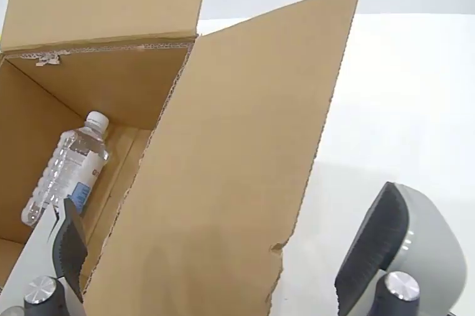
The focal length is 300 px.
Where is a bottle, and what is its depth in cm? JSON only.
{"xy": [78, 158], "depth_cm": 41.1}
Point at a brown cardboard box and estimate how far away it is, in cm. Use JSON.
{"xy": [192, 211], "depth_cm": 16.5}
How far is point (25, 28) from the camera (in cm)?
35.7
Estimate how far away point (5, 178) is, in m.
0.42
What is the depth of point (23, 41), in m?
0.35
